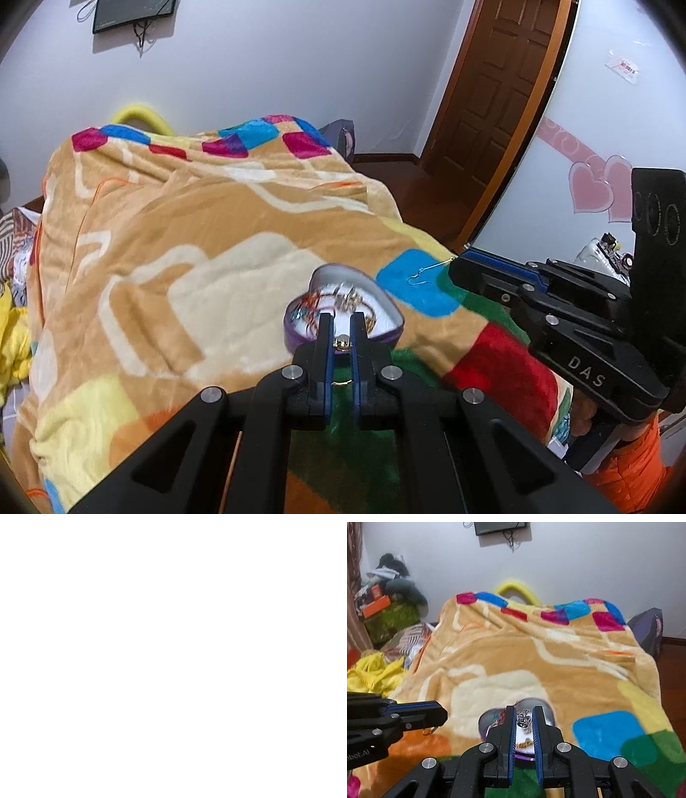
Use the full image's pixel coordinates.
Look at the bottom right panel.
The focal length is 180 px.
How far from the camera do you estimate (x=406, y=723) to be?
116 millimetres

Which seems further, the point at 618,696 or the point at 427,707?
the point at 618,696

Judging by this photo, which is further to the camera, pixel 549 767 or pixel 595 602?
pixel 595 602

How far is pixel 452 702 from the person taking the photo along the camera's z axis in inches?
12.08

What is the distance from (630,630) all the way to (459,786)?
2.241ft

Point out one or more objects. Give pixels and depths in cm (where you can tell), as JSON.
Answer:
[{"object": "tin", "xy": [486, 721], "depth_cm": 23.3}, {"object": "silver earring", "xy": [523, 719]}]

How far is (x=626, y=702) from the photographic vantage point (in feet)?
0.82

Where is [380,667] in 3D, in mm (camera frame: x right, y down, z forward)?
(-587, 24, 634)

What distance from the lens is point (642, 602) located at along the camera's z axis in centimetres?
120.0

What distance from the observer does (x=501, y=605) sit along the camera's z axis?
2.441ft

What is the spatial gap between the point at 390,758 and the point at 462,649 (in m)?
0.30

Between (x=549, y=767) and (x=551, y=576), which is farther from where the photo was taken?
(x=551, y=576)

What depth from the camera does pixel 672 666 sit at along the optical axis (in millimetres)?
1084

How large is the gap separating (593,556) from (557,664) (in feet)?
3.92

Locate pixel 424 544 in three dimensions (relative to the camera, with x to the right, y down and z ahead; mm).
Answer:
(-853, -1074, 1285)

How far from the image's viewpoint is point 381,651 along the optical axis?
102.5cm

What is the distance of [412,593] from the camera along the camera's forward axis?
1471mm

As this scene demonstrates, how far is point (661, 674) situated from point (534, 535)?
4.587 feet
